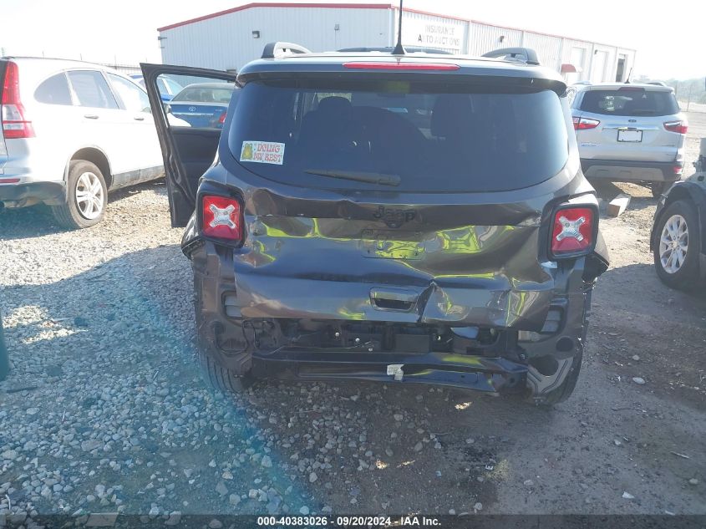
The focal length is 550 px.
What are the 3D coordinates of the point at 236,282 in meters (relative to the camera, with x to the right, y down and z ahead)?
(-0.53, 0.08, 2.47)

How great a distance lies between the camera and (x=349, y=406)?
3.23m

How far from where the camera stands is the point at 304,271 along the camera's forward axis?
2430mm

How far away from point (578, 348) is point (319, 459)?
1.39 metres

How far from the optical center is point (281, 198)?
94.3 inches

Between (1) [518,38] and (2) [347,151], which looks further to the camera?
(1) [518,38]

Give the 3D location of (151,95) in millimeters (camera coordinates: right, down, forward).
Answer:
(-1276, -1070, 3455)

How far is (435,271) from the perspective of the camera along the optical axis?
7.84ft

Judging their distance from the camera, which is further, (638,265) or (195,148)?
(638,265)

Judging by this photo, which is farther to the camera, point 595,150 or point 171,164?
point 595,150

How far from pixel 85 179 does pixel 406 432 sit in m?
5.45

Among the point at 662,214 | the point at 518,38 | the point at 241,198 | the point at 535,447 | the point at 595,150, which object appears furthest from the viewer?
the point at 518,38

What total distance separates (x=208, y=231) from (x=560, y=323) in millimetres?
1664

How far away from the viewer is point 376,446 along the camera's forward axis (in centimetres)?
290

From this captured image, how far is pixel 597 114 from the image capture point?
870 centimetres

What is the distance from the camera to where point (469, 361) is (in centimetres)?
250

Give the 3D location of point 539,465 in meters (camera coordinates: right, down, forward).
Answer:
(0.96, 1.03, 2.80)

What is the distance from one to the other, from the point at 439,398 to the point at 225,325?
147 centimetres

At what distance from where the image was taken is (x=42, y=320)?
167 inches

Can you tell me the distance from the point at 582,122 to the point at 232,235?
25.7ft

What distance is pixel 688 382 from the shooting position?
3.62m

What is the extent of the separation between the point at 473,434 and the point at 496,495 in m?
0.46

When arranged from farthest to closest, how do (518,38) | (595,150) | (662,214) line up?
(518,38) → (595,150) → (662,214)
